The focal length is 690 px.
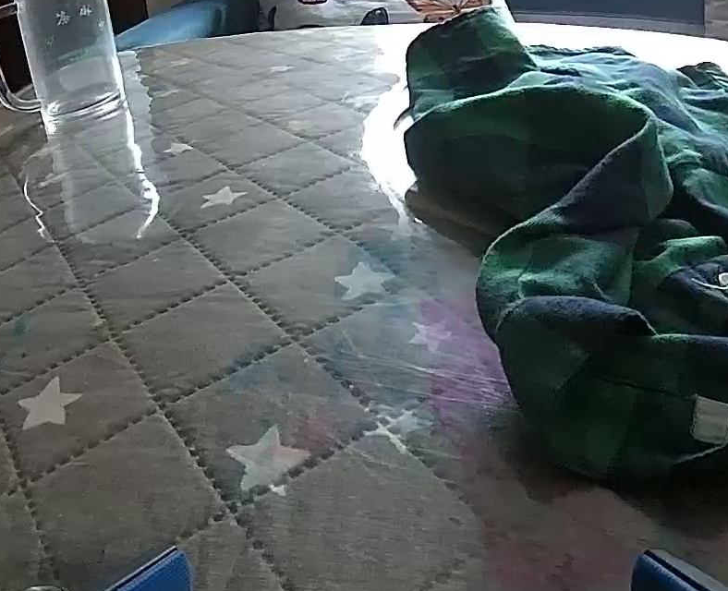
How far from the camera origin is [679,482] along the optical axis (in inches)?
7.21

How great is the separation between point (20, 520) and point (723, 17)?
208.3 cm

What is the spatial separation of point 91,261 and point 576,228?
22.8 cm

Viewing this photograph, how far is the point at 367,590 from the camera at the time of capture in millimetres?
165

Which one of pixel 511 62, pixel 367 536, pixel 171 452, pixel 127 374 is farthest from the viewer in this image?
pixel 511 62

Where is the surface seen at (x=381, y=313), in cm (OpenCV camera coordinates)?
(0.7, 0.7, 26.7)

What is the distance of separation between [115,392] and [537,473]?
0.492 feet

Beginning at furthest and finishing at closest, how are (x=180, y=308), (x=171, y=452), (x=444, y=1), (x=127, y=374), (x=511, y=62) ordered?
(x=444, y=1) > (x=511, y=62) > (x=180, y=308) > (x=127, y=374) > (x=171, y=452)

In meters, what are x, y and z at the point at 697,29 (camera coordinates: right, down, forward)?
(0.975, -0.837, 1.801)

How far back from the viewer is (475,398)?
22.3 centimetres

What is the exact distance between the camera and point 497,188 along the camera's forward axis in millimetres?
321

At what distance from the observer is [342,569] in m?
0.17

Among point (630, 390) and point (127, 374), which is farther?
point (127, 374)

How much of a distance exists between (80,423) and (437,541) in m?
0.13

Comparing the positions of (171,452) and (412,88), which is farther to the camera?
(412,88)

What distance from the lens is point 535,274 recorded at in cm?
22.9

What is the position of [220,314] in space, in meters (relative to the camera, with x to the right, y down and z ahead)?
(-0.058, 0.007, 0.275)

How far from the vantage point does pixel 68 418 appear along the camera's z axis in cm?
23.1

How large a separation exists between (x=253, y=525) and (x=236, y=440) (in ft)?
0.12

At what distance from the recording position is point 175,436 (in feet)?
0.72

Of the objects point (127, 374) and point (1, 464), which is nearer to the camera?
point (1, 464)

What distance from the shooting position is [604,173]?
0.25 metres

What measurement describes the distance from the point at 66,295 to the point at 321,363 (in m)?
0.14
